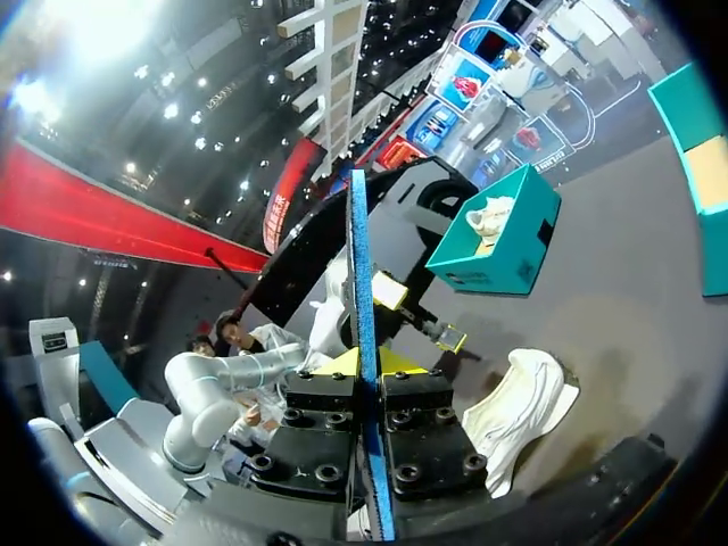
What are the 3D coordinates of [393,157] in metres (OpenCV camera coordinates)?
(0.718, -3.141, 6.796)

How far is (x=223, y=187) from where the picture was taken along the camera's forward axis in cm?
510.2

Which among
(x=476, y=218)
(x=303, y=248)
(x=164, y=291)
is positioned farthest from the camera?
(x=164, y=291)

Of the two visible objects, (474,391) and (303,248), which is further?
(303,248)

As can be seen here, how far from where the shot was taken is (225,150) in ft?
14.750

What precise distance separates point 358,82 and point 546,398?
26.615 feet

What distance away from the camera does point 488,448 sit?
0.623ft

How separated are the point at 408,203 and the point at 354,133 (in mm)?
5400

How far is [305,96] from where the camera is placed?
5.142m

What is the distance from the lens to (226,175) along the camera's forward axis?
4984mm

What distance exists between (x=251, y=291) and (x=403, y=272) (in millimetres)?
1838

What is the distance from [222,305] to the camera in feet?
18.233

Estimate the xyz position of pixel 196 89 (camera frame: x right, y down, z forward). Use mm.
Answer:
(-3370, -3361, 2850)

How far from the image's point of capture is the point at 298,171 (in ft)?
19.793

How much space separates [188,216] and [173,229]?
0.566m

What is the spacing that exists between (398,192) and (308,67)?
4621 mm

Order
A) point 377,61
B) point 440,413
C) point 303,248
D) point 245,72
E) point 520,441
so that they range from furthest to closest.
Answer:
point 377,61 → point 245,72 → point 303,248 → point 520,441 → point 440,413

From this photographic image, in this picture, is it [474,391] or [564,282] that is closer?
[564,282]

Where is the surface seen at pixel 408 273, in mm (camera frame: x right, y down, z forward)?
(471, 140, 2840)

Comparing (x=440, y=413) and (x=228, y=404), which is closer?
(x=440, y=413)

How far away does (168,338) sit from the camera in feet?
15.931

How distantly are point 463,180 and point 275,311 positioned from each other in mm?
2966

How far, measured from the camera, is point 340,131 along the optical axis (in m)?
6.777
